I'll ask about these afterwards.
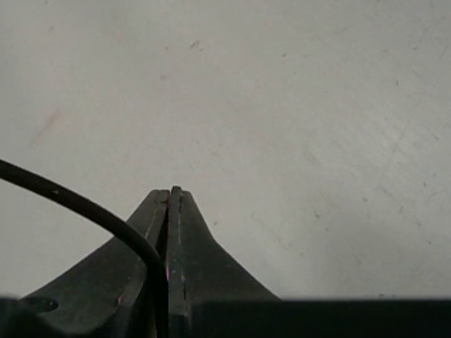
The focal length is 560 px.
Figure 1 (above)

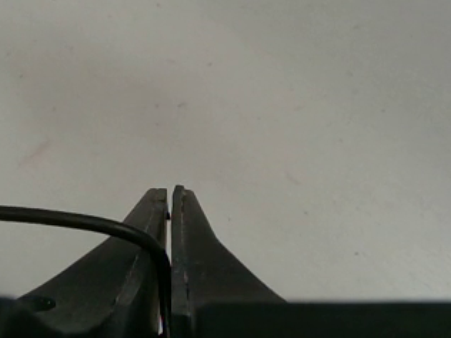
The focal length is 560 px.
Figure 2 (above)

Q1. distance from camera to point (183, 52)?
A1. 43.8 cm

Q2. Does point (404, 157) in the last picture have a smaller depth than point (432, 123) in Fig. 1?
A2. No

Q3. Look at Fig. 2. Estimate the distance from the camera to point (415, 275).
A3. 30.8 cm

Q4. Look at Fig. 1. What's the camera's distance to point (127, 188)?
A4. 27.5 cm

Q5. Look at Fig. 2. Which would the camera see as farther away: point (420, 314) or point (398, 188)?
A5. Point (398, 188)

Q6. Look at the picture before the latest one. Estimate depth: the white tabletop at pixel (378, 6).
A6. 24.0 cm

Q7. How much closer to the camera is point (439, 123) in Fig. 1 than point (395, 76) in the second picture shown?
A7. 19.4 cm

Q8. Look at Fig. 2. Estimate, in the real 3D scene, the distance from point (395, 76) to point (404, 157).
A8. 7.3 cm

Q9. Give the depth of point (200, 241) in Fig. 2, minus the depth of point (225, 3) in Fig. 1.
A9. -18.7 cm

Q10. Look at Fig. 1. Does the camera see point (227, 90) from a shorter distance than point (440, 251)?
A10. No

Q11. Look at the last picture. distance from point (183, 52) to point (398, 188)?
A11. 19.7 cm

